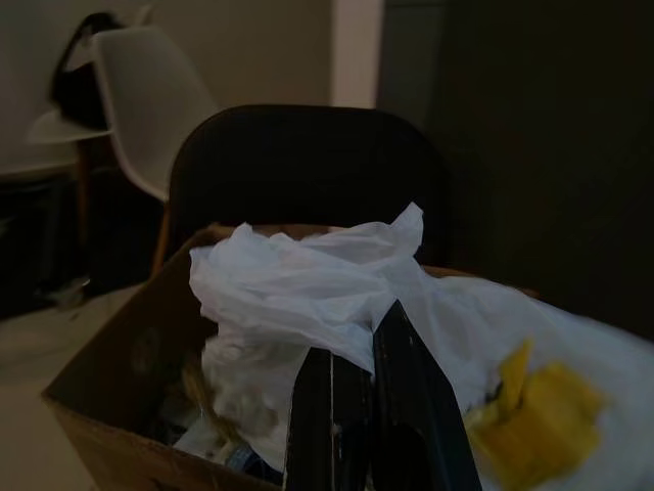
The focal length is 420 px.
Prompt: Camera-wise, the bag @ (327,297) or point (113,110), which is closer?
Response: bag @ (327,297)

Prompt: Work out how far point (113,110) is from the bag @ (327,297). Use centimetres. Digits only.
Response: 101.6

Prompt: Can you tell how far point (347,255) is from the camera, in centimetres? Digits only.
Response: 11.0

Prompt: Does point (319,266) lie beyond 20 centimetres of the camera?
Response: no

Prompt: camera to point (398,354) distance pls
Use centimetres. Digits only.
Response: 7.4

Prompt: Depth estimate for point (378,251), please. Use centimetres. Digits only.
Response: 11.0

